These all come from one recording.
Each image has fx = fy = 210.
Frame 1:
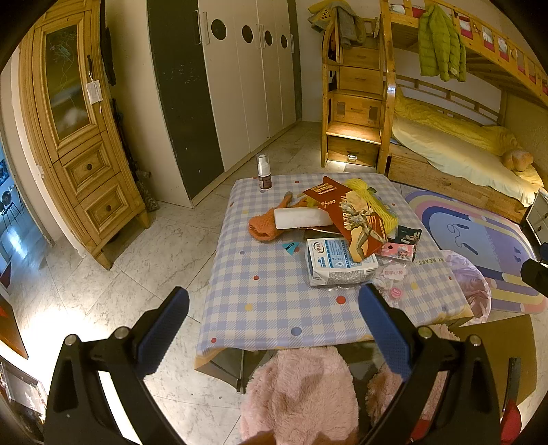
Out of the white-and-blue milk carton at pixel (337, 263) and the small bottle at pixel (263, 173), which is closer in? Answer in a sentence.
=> Between the white-and-blue milk carton at pixel (337, 263) and the small bottle at pixel (263, 173), the one closer to the camera is the white-and-blue milk carton.
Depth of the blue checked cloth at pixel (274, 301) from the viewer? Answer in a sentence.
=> From the viewpoint of this photo, the blue checked cloth at pixel (274, 301) is 31.0 cm away.
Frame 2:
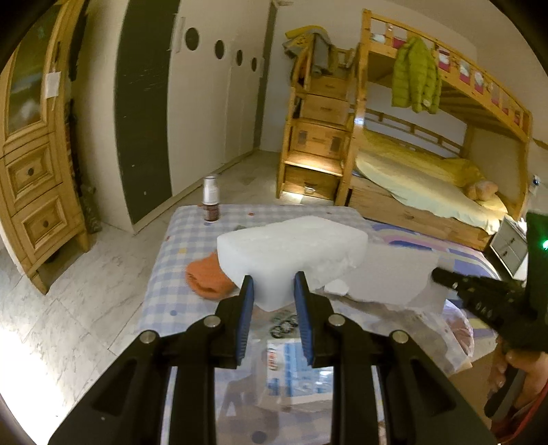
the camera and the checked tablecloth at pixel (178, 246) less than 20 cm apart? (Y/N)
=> N
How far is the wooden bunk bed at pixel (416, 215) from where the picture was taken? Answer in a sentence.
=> In camera coordinates, the wooden bunk bed at pixel (416, 215) has a depth of 126.7 cm.
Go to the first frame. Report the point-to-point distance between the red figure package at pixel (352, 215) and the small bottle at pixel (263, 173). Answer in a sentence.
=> The straight-line distance between the red figure package at pixel (352, 215) and the small bottle at pixel (263, 173) is 27.5 cm.
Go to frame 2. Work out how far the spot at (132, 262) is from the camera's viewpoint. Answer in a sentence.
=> The spot at (132, 262) lies at roughly 83.3 cm from the camera.
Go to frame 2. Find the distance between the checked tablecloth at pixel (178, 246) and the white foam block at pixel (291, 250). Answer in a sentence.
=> The distance separating the checked tablecloth at pixel (178, 246) and the white foam block at pixel (291, 250) is roughly 27.9 cm.
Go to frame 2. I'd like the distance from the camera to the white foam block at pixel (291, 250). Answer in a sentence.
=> Looking through the camera, the white foam block at pixel (291, 250) is about 13.1 cm away.
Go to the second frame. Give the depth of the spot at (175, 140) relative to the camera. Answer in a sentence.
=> The spot at (175, 140) sits 111.4 cm from the camera.
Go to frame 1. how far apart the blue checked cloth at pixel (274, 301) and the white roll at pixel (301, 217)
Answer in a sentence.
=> A string stretched from the blue checked cloth at pixel (274, 301) to the white roll at pixel (301, 217) would measure 14.7 cm.
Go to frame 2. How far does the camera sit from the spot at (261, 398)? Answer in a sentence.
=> The z-distance from the camera to the spot at (261, 398) is 16.2 cm.
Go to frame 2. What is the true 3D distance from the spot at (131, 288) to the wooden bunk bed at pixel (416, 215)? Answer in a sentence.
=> distance from the spot at (131, 288) to the wooden bunk bed at pixel (416, 215) is roughly 176.1 cm
